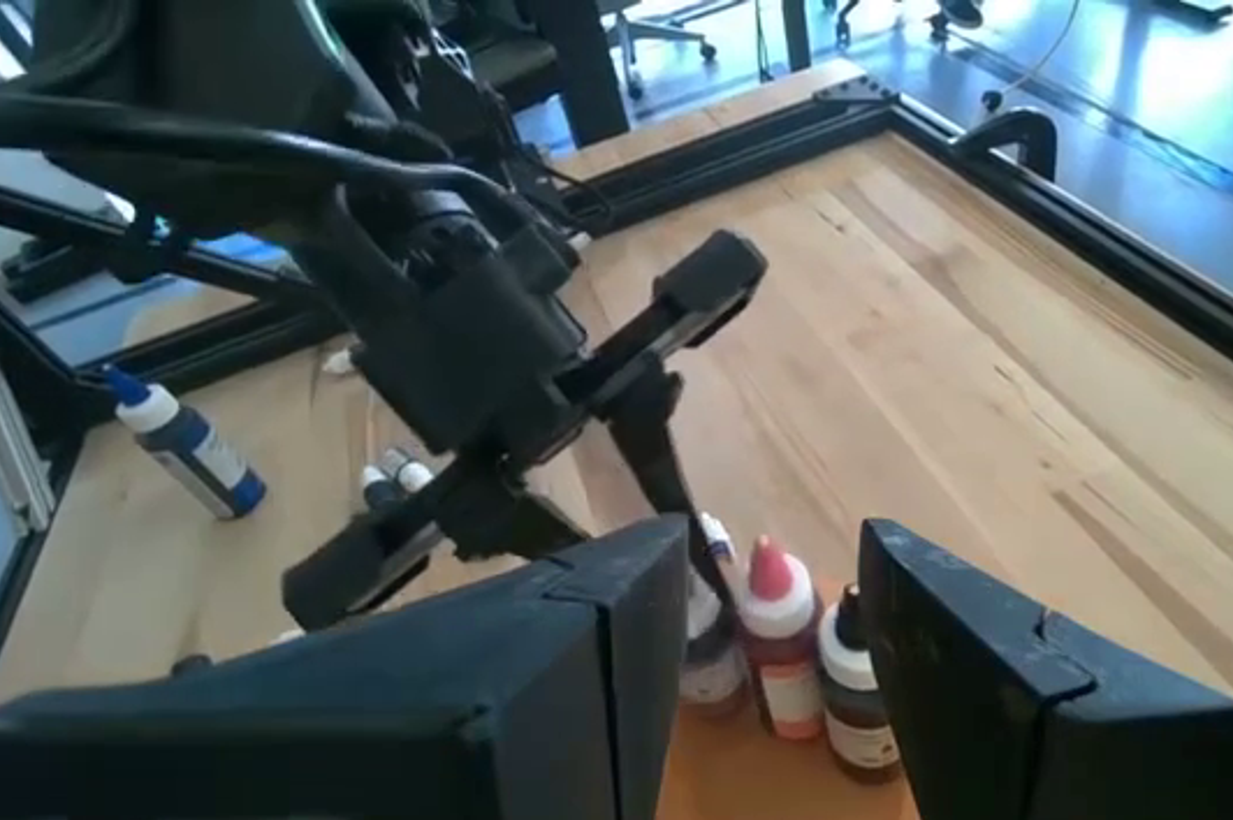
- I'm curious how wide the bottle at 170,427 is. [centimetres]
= 3.6
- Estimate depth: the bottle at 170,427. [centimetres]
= 44.1
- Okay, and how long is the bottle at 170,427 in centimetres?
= 11.7
